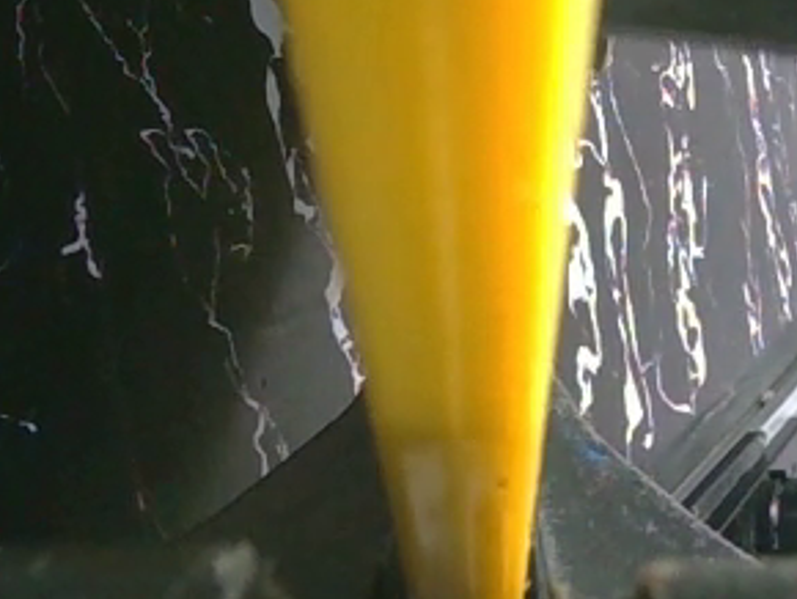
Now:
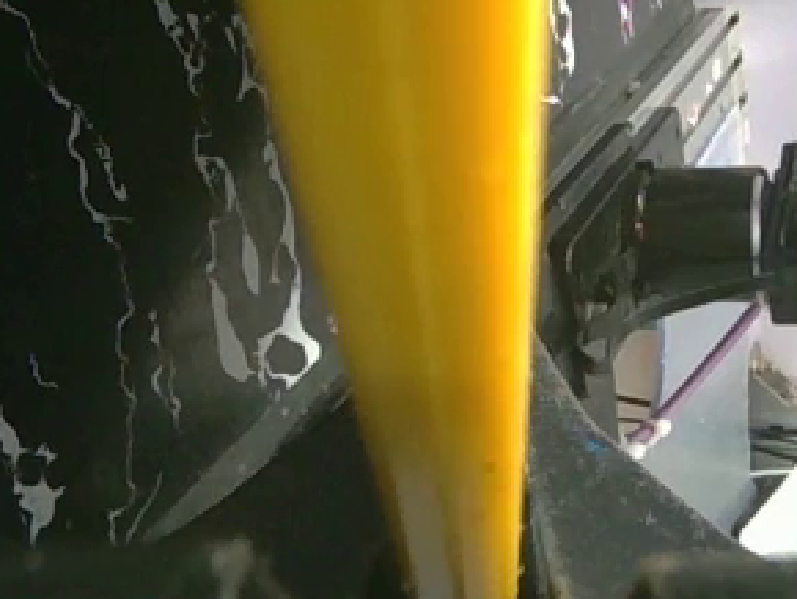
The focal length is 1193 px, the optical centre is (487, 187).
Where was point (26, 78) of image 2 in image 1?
[224, 383]
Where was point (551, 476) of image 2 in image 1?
on the gripper
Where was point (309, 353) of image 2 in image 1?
out of view
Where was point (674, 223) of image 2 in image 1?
out of view
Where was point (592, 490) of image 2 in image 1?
on the gripper
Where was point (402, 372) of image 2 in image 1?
on the gripper
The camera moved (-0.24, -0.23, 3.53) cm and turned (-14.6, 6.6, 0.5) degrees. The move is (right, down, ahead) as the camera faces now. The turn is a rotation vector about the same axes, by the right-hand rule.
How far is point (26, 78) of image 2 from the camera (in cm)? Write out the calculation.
In image 1: (224, 383)
Lens distortion: small
With the camera's turn undone = (224, 383) rotated by (14.6, -6.6, -0.5) degrees = (79, 81)
Parallax in x = 79 - 26 = 53 px
Pixels from centre = 79 - 487 = -408 px
Depth = (focal length * move right - pixels from centre * move ahead) / parallax = (1193 * (-0.24) - (-408) * 3.53) / 53 = (-286.32 - (-1440.24)) / 53 = 1153.92 / 53 = 21.8 cm
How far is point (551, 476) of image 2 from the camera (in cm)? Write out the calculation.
In image 1: it moves with the camera, so can't triangulate
Depth ≈ 8.9 cm
